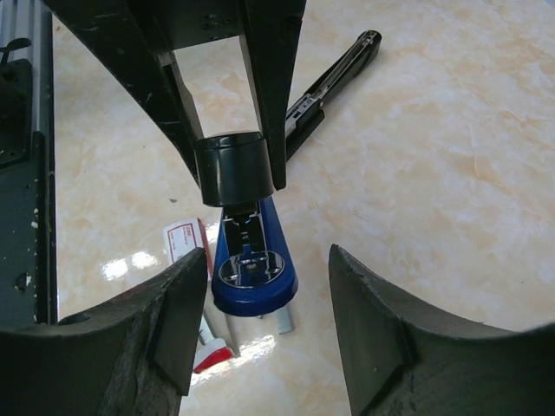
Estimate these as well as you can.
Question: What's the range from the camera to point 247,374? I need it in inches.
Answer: roughly 11.3 in

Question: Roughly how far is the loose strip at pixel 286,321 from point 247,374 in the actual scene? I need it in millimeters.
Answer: roughly 55 mm

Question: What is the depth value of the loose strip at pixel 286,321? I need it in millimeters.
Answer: roughly 301 mm

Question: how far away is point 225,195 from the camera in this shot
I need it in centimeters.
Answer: roughly 11.9 cm

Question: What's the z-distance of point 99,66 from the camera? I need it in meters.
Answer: roughly 0.495 m

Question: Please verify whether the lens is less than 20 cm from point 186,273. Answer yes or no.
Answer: yes

